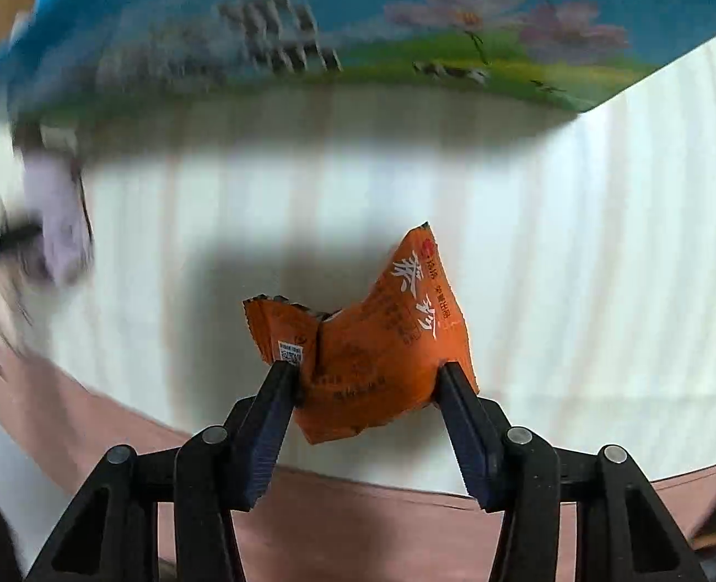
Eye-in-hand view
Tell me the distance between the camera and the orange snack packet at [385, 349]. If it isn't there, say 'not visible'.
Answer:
It's about 10.9 cm away.
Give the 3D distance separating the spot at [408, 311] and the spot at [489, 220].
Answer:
6.2 cm or so.
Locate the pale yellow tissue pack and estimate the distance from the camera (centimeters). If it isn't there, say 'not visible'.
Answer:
not visible
